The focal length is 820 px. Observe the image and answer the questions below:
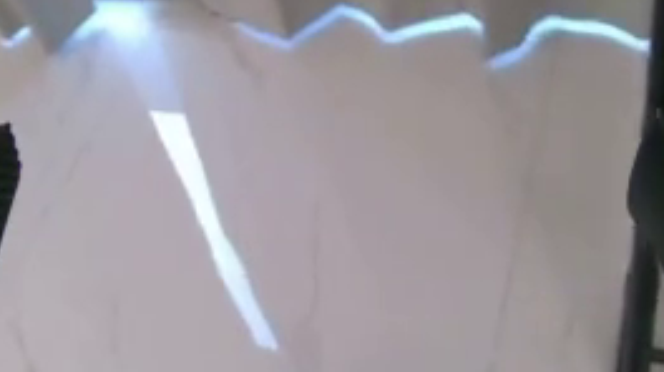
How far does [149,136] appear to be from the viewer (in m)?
1.486

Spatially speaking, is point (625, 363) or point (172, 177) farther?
point (172, 177)

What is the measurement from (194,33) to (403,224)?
65.4cm

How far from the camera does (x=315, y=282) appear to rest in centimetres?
123.1

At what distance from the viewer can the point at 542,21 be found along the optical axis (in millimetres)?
1433

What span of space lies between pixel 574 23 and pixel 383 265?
557 millimetres

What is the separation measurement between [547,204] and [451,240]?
151 millimetres

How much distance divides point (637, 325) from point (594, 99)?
450 millimetres

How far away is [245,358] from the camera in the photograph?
3.835ft

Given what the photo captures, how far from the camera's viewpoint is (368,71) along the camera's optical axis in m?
1.482

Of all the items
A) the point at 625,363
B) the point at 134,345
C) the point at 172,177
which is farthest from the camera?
the point at 172,177

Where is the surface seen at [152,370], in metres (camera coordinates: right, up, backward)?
(-0.264, -0.271, -1.180)

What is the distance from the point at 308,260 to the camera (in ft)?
4.125

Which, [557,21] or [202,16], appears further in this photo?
[202,16]

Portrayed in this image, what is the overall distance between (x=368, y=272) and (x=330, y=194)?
0.540 feet

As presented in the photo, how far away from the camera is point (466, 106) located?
139.0 centimetres

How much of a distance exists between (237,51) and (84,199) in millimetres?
420

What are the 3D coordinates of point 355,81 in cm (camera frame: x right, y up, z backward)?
(4.1, 18.8, -147.6)

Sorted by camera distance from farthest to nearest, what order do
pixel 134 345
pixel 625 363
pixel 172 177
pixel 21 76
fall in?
pixel 21 76
pixel 172 177
pixel 134 345
pixel 625 363

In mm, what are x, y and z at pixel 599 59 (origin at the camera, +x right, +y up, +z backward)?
(443, 212, -1397)

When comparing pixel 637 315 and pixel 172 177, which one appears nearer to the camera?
pixel 637 315

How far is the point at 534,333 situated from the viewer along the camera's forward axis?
3.679ft

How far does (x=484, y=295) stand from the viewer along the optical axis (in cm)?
116.9
